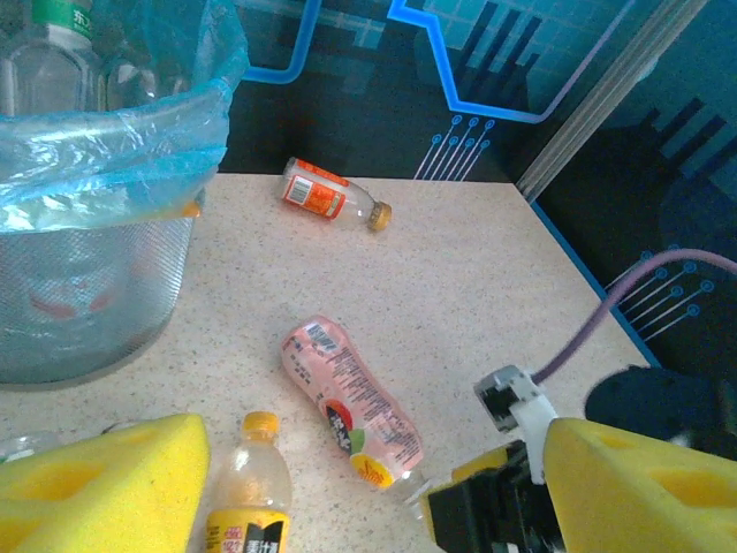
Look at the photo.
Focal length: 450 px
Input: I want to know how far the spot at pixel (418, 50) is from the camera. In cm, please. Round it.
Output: approximately 59cm
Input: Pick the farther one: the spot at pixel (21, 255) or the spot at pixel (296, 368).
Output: the spot at pixel (296, 368)
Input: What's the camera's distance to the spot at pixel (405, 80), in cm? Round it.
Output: approximately 62cm
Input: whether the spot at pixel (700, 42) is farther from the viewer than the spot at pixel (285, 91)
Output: yep
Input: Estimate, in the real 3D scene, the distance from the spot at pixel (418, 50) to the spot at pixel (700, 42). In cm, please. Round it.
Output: approximately 43cm
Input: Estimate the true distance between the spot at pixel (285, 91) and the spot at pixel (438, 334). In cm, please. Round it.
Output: approximately 36cm
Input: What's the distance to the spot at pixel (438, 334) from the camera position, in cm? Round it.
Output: approximately 58cm
